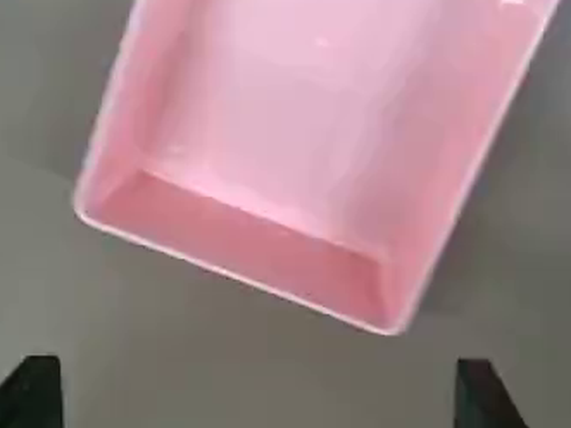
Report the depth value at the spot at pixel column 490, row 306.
about 57.0 cm
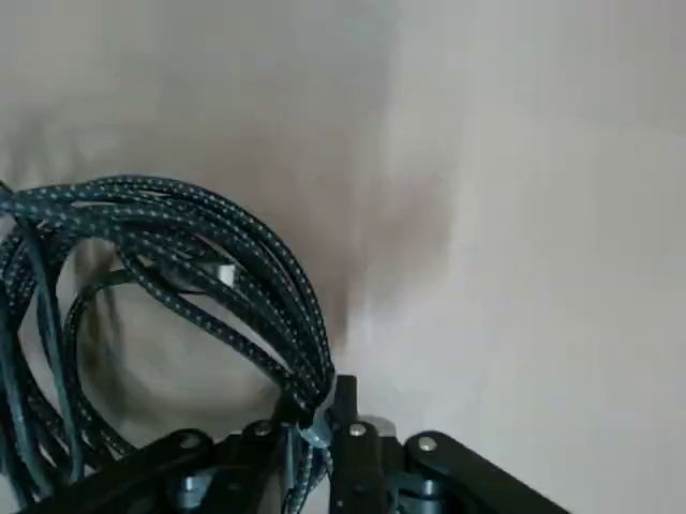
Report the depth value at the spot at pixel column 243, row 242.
about 13.8 cm
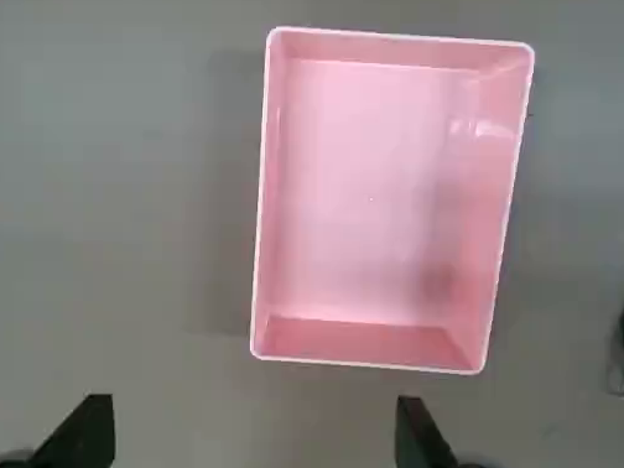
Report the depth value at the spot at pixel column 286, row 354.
about 50.1 cm
